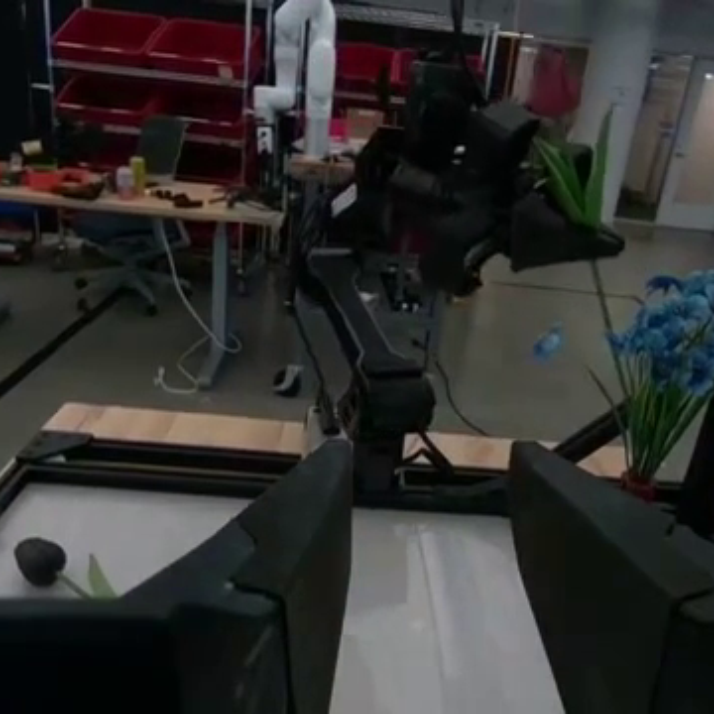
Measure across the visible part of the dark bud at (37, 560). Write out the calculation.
True size ≈ 4.3 cm
Endpoints: (15, 549), (61, 572)
Size in pixels = sqrt((61 - 15)^2 + (572 - 549)^2) = 51 px
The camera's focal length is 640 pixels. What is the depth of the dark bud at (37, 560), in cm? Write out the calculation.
Distance = focal length * true size / size in pixels = 640 * 4.3 / 51 = 54.0 cm
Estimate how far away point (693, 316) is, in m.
0.444
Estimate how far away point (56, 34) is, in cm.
360.8
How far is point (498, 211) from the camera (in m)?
0.485
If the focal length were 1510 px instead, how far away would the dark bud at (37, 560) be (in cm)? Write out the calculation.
Distance = focal length * true size / size in pixels = 1510 * 4.3 / 51 = 127.3 cm
